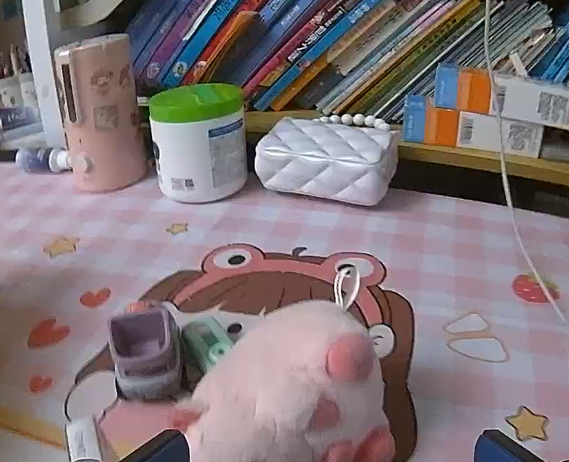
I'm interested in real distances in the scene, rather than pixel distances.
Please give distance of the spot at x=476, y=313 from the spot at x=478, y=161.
21.1cm

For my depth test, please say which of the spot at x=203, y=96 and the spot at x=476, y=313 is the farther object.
The spot at x=203, y=96

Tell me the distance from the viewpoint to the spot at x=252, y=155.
54.6cm

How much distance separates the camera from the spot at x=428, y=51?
51.9cm

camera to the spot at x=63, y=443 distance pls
24.9cm

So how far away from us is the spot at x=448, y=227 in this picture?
43.7cm

